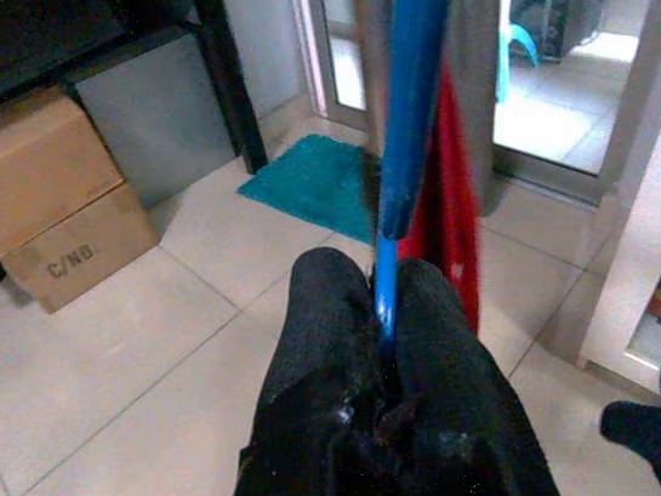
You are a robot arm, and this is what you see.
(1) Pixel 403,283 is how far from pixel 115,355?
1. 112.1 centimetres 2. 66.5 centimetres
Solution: 1.
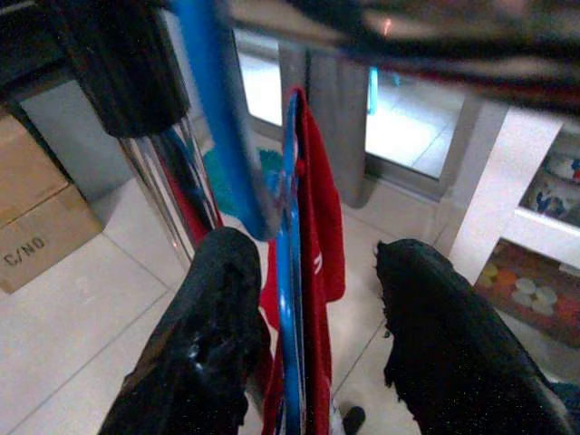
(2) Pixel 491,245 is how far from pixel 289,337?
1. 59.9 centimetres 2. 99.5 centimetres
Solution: 1.
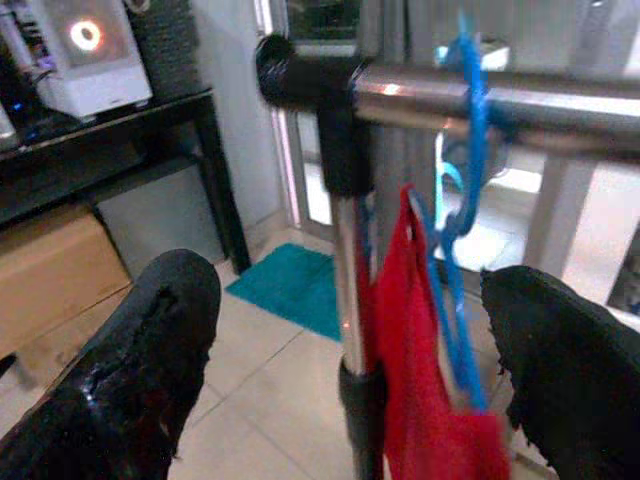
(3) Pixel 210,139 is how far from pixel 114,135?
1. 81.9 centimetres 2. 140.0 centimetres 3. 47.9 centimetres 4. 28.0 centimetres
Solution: 4.
